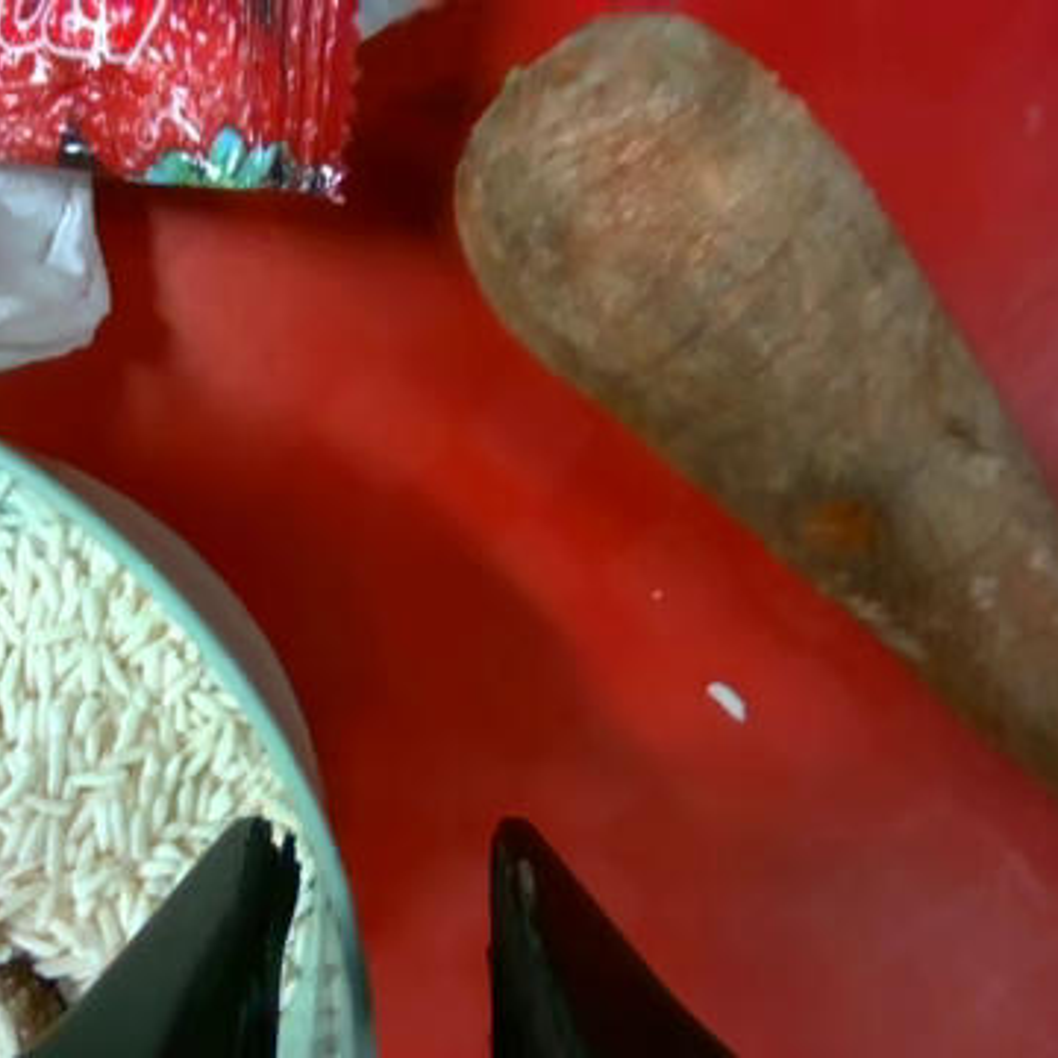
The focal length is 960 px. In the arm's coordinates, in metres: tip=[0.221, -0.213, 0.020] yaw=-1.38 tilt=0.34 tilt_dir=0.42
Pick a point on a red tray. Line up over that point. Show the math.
Red tray: pixel (509, 598)
Spot straight below the gripper: (400, 768)
Gap right in the image ≈ 0.013 m
Gap up in the image ≈ 0.022 m
Image right, in the arm's axes = (cos(yaw), sin(yaw)) = (cos(-1.38), sin(-1.38)) = (0.190, -0.982)
Image up, in the arm's axes = (-sin(yaw), cos(yaw)) = (0.982, 0.190)
Move = gap right · image right + gap up · image up = 0.013 · (0.190, -0.982) + 0.022 · (0.982, 0.190) = (0.024, -0.009) m
New position = tip + move = (0.221, -0.213) + (0.024, -0.009) = (0.245, -0.222) m
Distance to move = √(0.024² + (-0.009)²) = 0.026 m
Already lined up (within 0.02 m)? 0.026 ≥ 0.02, so no
